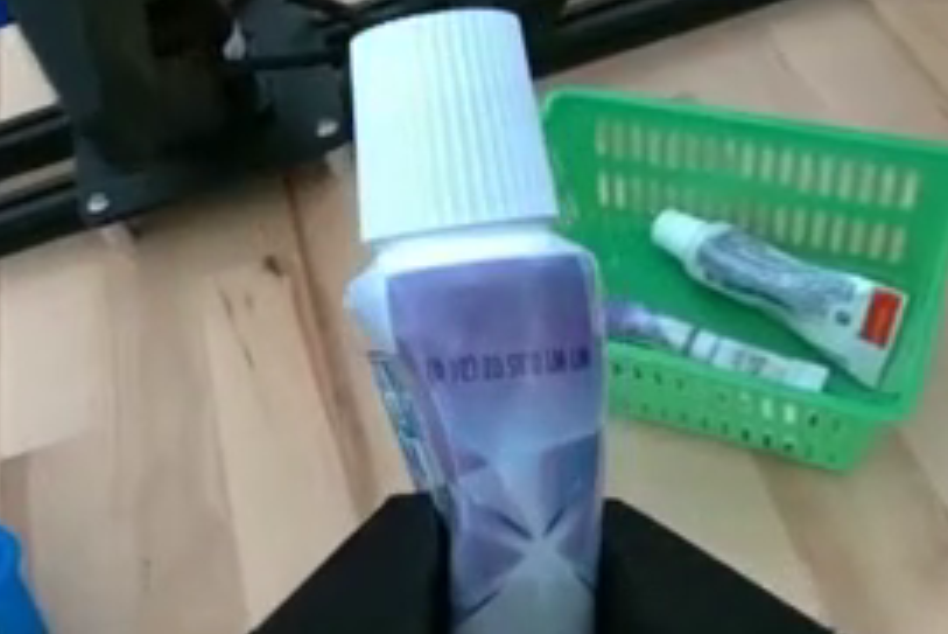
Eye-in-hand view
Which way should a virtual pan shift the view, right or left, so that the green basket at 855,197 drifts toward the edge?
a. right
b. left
b.
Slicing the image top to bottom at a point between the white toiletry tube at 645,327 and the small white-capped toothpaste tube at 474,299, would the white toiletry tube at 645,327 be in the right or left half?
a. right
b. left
a.
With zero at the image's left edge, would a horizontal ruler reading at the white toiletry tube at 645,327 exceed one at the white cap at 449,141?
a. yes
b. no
a.
